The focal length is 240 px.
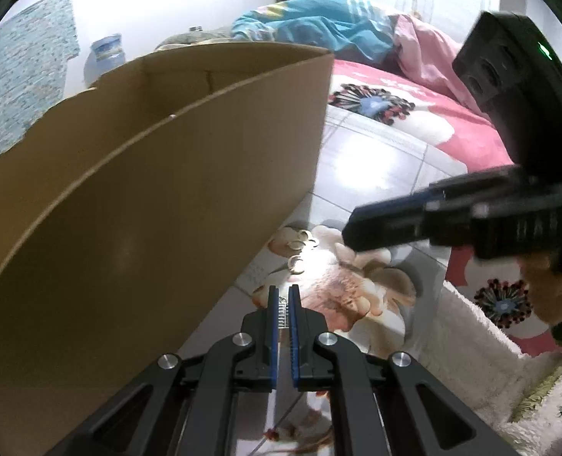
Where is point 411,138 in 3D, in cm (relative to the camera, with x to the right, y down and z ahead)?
(15.2, -10.5, 23.0)

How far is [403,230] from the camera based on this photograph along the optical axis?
99mm

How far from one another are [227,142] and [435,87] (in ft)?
1.91

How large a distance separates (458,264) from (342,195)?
0.780 feet

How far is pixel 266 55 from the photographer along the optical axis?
0.439 feet

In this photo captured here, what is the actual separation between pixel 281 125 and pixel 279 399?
0.14 m

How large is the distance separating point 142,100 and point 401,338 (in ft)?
1.06

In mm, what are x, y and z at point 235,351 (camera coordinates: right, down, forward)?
(-15, 41, 71)

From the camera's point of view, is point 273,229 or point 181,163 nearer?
point 181,163

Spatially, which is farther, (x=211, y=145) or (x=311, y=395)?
(x=311, y=395)

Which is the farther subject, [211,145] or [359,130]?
[359,130]

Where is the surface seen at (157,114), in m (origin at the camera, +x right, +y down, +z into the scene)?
(-0.146, -0.137, 0.230)

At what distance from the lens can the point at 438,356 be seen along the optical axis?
124mm

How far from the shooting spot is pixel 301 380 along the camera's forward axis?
64 millimetres

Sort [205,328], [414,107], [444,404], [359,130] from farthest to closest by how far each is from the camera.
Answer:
[414,107], [359,130], [205,328], [444,404]

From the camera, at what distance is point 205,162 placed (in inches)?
2.79

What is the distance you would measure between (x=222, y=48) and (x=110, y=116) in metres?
0.14

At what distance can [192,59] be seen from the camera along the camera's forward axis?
16.1 centimetres

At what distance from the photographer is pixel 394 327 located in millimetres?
125

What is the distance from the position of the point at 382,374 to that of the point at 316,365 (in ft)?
0.08

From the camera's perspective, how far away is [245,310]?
0.13 m

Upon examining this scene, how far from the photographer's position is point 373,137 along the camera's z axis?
0.746ft

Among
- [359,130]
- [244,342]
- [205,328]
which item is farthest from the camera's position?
[359,130]
